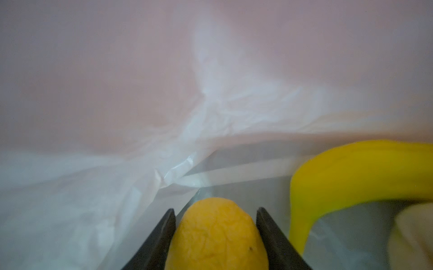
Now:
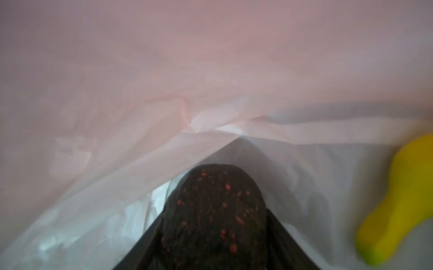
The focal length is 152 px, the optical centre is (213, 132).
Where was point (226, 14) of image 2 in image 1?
[153, 112]
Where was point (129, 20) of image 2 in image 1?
[96, 101]
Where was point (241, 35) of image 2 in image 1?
[160, 128]
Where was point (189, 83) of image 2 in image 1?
[129, 155]
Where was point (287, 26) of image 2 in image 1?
[184, 126]
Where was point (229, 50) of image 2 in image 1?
[153, 136]
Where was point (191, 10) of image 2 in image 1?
[134, 104]
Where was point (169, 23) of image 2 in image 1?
[121, 110]
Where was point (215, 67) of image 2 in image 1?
[145, 147]
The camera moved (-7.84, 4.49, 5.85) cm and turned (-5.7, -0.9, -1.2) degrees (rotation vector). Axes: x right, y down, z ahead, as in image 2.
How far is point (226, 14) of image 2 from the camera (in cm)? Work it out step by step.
Same point in image 1: (153, 112)
Lens distortion: small, but non-square pixels can throw off triangulation
Depth by eye ≈ 12.0 cm
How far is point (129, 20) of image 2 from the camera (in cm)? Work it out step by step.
Same point in image 1: (96, 101)
Lens distortion: small, but non-square pixels can throw off triangulation
Depth by eye ≈ 16.4 cm
